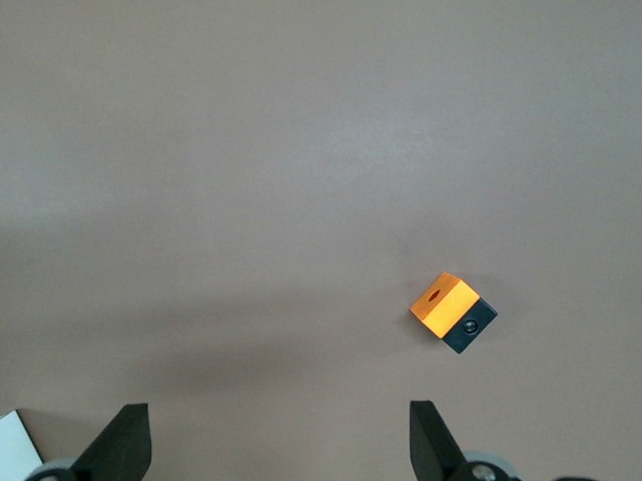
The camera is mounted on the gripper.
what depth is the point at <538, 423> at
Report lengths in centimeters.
Estimated at 63.8 centimeters.
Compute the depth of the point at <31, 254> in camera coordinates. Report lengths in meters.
That's 0.610 meters.
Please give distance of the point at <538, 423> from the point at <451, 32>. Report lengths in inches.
They're about 22.1 inches apart.
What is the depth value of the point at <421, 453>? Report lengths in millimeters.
About 147 millimeters from the camera.
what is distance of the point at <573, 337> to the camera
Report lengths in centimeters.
62.8 centimeters, roughly.
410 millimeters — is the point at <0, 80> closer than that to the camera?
no
